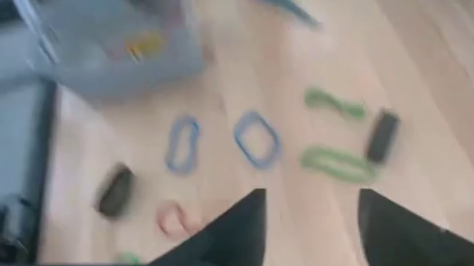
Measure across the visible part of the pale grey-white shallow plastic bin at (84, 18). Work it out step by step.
Physical span ≈ 20.2 cm
Opposite edges: (36, 42), (198, 42)
Apparent span = 198 - 36 = 162 px
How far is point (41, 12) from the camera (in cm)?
39.9
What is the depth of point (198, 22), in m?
0.470
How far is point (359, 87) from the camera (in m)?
0.377
